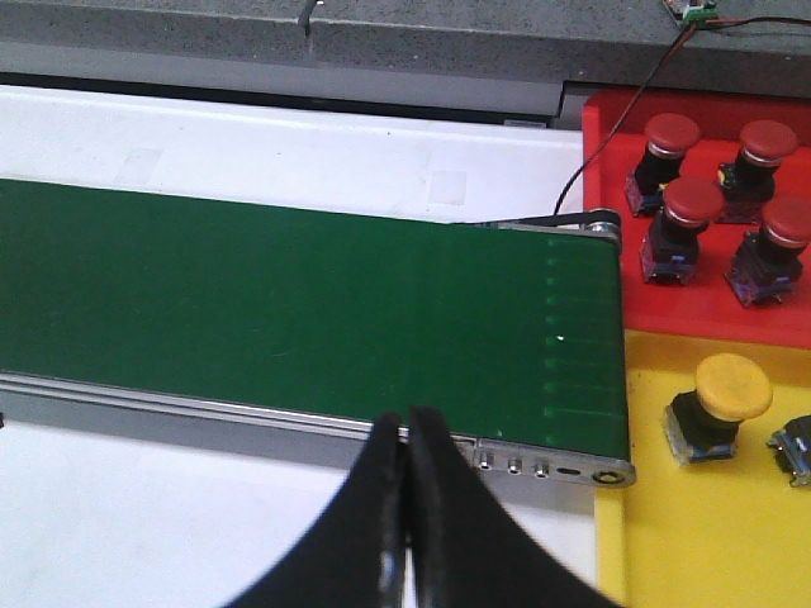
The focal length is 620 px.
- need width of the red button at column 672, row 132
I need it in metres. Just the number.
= 0.036
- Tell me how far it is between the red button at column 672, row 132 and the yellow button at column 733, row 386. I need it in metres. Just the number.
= 0.203
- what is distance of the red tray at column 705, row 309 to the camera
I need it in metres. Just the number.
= 0.445
